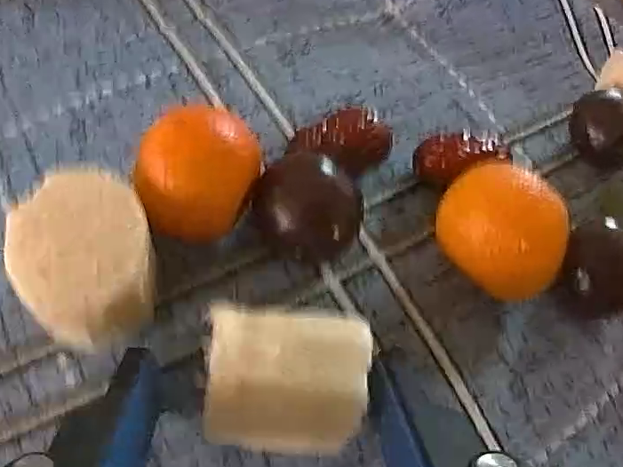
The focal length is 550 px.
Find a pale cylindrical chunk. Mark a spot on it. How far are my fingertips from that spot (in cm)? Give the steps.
Where the fingertips would meet: pixel (264, 360), depth ≈ 13.1 cm
Pale cylindrical chunk: pixel (77, 240), depth ≈ 10.9 cm
Forward = object depth - fingertip depth = 10.9 - 13.1 = -2.2 cm
Right of the fingertips ≈ -3.9 cm
Down from the fingertips ≈ -3.0 cm
Distance = sqrt(forward^2 + right^2 + down^2) = sqrt((-2.2)^2 + (-3.9)^2 + (-3.0)^2) = 5.4 cm
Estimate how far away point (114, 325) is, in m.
0.111
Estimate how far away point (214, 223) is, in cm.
12.8
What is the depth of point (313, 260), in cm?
13.3
